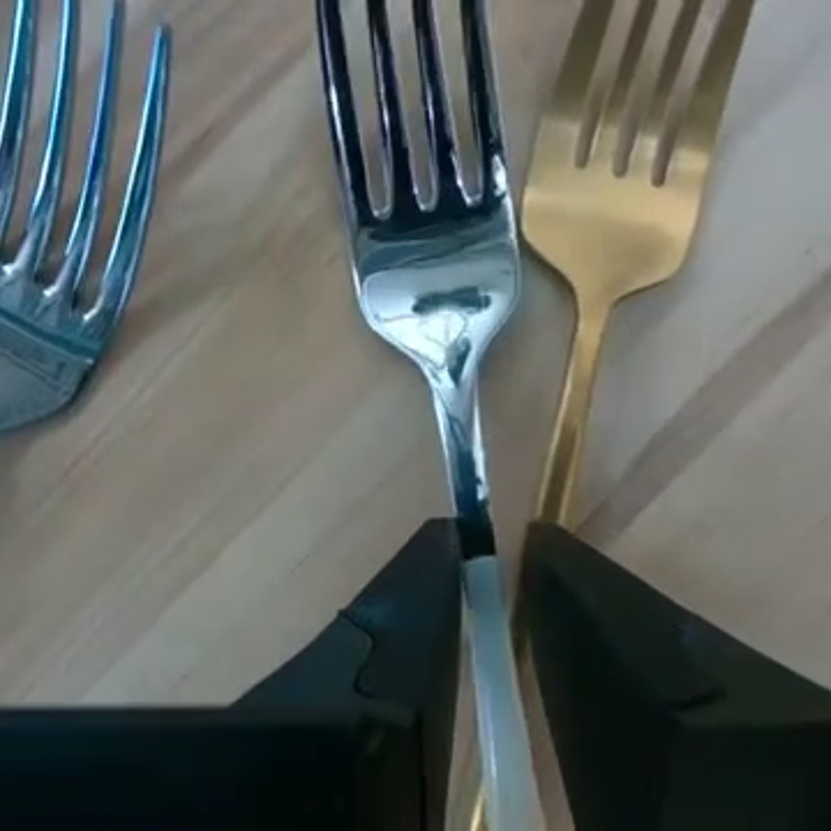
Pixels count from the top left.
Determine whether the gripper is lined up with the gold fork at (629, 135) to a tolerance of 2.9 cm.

Nope

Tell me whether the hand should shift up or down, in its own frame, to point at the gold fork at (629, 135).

up

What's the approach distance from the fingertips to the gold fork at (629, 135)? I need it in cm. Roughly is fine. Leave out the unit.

1

